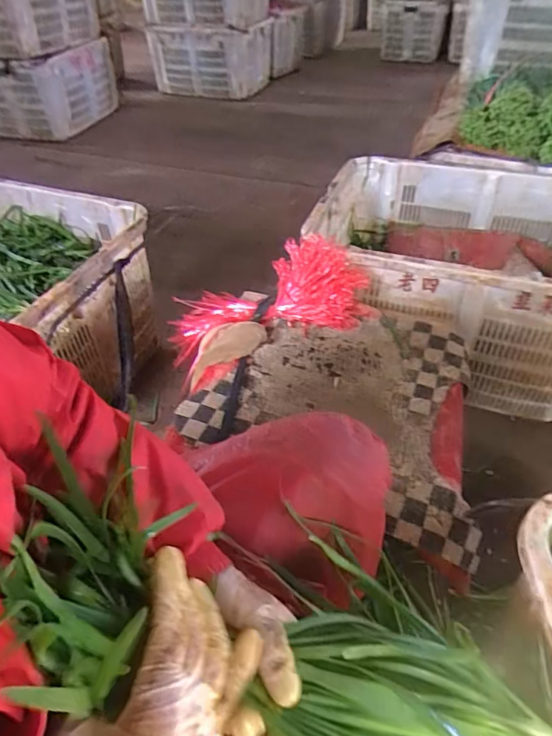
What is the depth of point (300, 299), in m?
0.79
